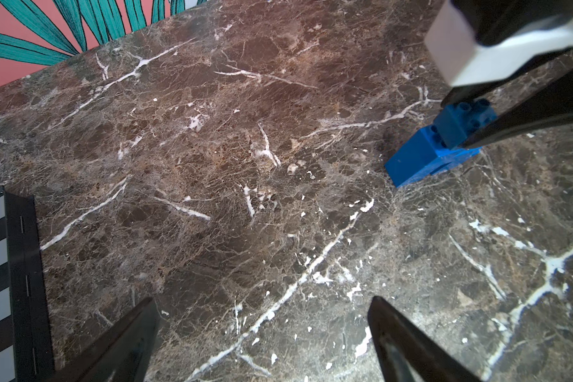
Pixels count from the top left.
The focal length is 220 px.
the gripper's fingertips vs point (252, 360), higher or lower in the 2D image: higher
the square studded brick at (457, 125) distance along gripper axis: 11.1 centimetres
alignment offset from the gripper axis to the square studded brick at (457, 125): 15.6 centimetres right, 5.1 centimetres up
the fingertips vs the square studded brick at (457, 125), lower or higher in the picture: lower
